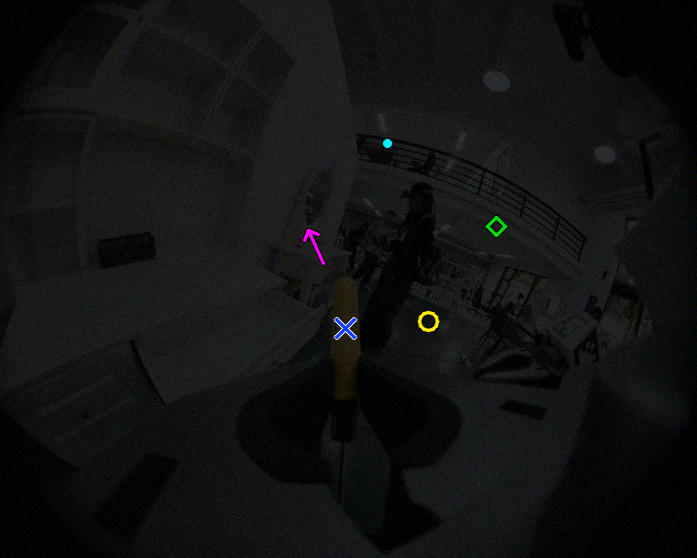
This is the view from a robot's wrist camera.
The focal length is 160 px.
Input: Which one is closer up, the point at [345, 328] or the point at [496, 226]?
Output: point at [345, 328]
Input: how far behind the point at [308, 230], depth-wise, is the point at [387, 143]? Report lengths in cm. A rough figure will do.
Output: 182
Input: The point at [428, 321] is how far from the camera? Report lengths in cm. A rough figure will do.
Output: 285
